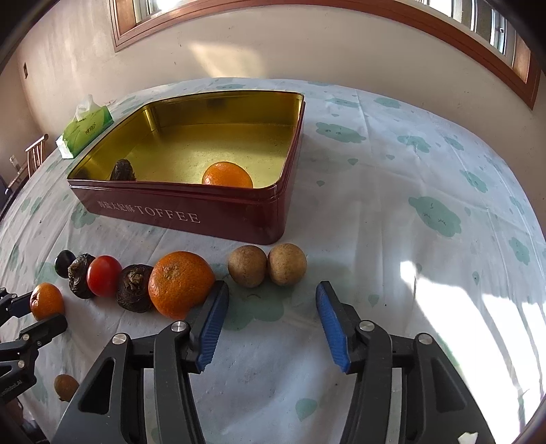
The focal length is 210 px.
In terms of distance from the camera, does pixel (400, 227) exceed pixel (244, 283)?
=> Yes
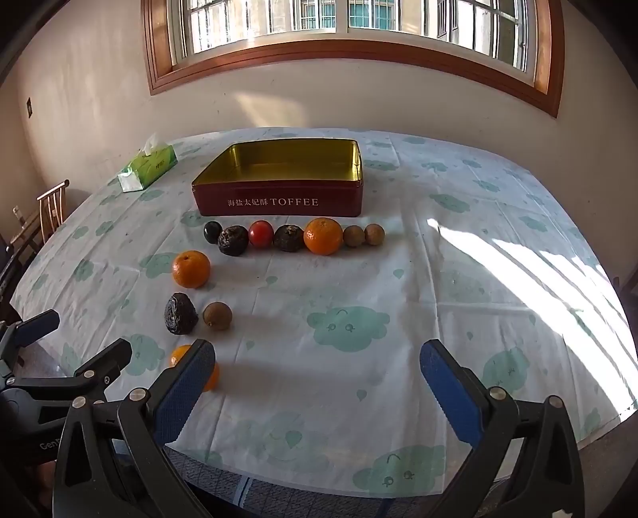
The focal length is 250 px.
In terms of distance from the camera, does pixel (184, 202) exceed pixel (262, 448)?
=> Yes
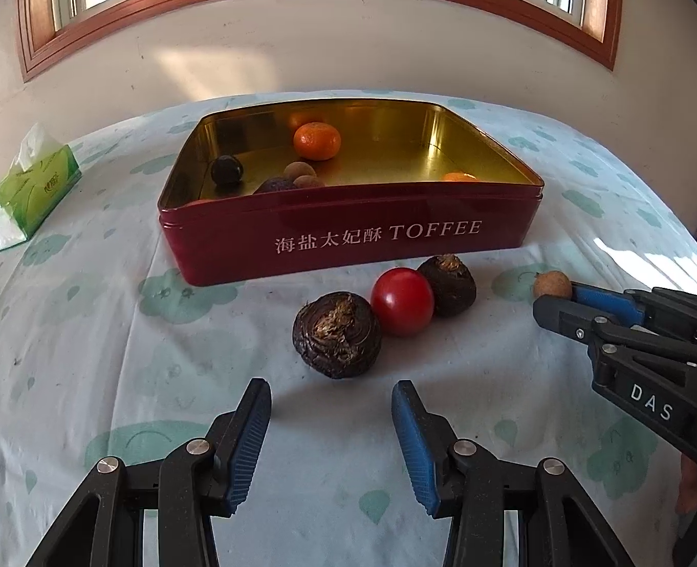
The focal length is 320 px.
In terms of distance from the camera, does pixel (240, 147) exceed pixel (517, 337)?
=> Yes
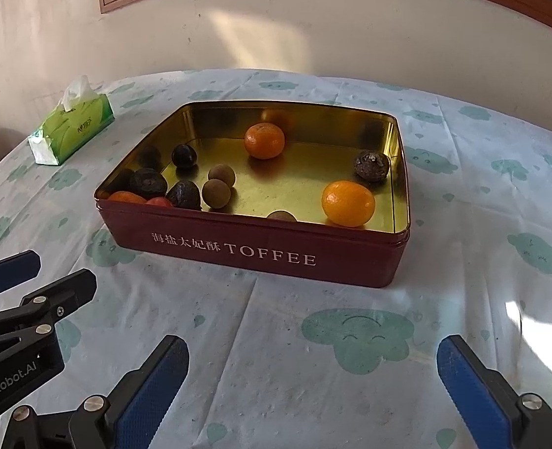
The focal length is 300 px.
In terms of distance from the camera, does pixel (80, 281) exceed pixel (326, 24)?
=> No
